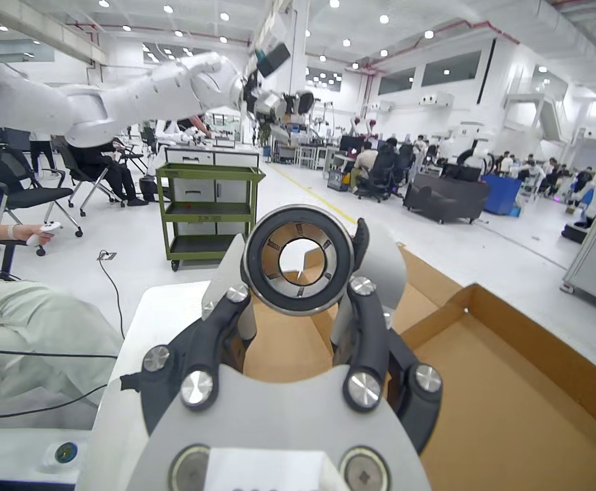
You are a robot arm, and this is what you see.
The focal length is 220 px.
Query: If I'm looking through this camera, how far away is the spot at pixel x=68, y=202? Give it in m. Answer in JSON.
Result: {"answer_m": 2.35}
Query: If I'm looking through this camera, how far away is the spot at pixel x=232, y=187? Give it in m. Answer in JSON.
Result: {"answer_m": 1.77}
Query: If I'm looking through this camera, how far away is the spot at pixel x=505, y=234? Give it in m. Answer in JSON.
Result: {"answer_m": 3.13}
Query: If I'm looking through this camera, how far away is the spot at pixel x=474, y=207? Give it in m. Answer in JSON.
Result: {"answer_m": 3.16}
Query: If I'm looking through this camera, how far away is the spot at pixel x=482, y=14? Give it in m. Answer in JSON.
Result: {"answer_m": 3.55}
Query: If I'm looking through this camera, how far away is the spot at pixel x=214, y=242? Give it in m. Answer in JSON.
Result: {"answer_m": 1.77}
